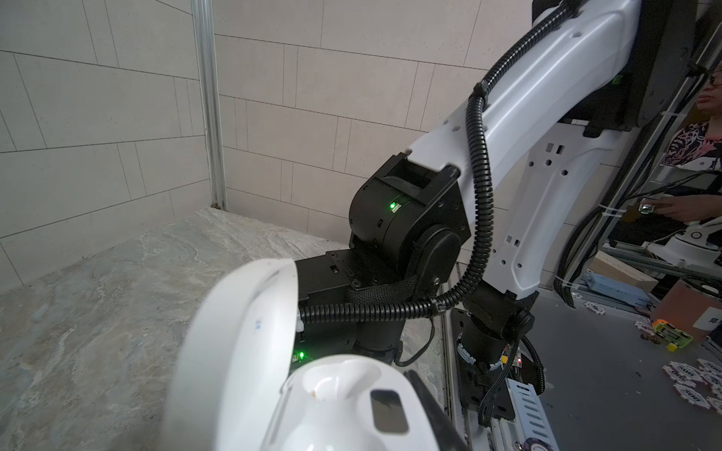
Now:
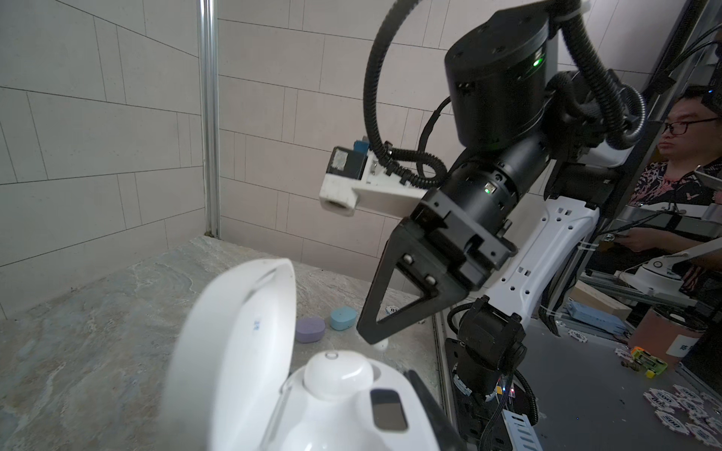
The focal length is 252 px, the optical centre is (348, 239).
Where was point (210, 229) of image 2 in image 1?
[216, 201]
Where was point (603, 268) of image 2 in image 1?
[629, 239]
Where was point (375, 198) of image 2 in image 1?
moved
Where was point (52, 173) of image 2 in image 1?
[50, 141]
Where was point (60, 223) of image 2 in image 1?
[64, 192]
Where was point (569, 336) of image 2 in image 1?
[585, 308]
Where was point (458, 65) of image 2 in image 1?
moved
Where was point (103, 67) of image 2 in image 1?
[91, 26]
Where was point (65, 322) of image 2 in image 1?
[76, 288]
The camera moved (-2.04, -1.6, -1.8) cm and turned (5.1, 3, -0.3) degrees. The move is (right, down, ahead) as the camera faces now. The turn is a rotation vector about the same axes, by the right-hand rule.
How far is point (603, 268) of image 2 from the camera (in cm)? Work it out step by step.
Match in image 1: (629, 239)
Lens distortion: small
Without the rotation = (629, 239) rotated by (-5.1, -3, 0.3) degrees = (602, 262)
Shift in y = 262 − 268 = -6 px, too small to triangulate
Depth by eye ≈ 106.0 cm
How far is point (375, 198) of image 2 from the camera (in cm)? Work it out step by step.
Match in image 1: it moved, so can't triangulate
Depth by eye ≈ 20.1 cm
